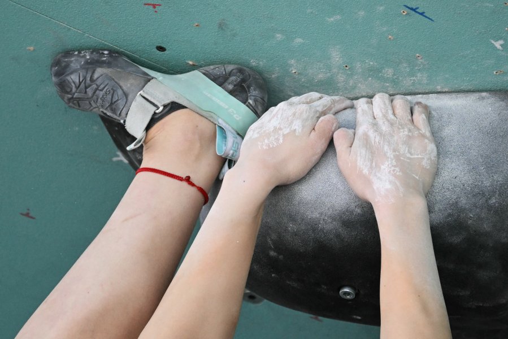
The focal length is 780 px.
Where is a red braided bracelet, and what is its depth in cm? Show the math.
Pixel: (176, 178)
Endpoints: (140, 167), (207, 194)
Span in pixels = sqrt((207 - 140)^2 + (194 - 167)^2) = 72 px
Real span: about 7.5 cm
Depth = focal length * real span / span in pixels = 780 * 7.5 / 72 = 81.2 cm
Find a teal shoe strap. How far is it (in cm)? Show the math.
Pixel: (208, 99)
Endpoints: (141, 67), (251, 124)
Span in pixels = sqrt((251 - 141)^2 + (124 - 67)^2) = 124 px
Real span: about 13.2 cm
Depth = focal length * real span / span in pixels = 780 * 13.2 / 124 = 83.0 cm
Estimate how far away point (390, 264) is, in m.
0.668
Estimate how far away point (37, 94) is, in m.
0.879
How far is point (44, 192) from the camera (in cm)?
94.6
